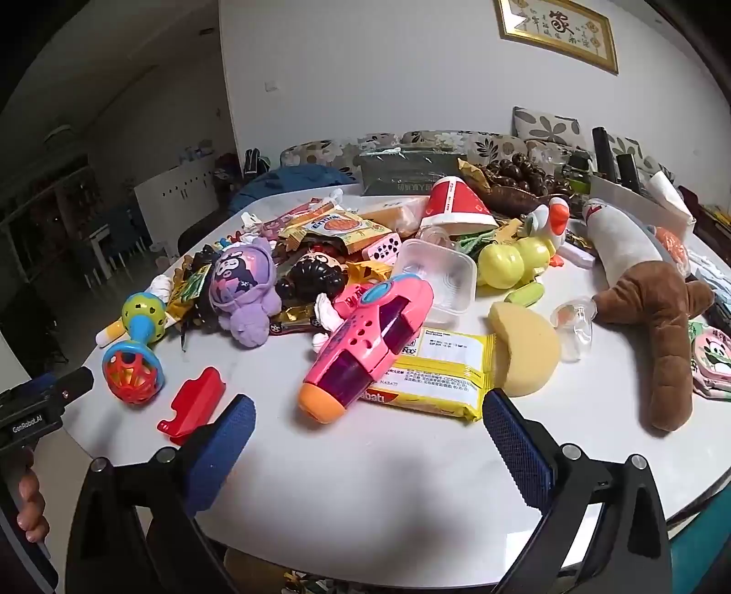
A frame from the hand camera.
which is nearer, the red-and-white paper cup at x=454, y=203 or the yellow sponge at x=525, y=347 The yellow sponge
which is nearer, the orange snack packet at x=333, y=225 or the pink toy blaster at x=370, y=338 The pink toy blaster
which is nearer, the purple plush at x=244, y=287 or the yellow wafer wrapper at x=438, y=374 The yellow wafer wrapper
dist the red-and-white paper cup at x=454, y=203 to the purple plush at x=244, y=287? 25 centimeters
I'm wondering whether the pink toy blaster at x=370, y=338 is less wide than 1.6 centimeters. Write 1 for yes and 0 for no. 0
